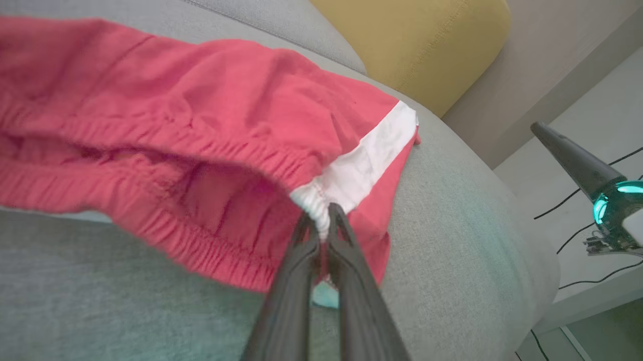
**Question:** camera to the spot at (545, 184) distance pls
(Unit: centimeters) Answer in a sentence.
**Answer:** The camera sees the spot at (545, 184) at a depth of 85.7 centimeters.

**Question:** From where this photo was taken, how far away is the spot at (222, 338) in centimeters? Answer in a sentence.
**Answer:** The distance between the lens and the spot at (222, 338) is 9.4 centimeters.

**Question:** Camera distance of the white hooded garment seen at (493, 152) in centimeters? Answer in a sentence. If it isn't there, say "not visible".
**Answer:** not visible

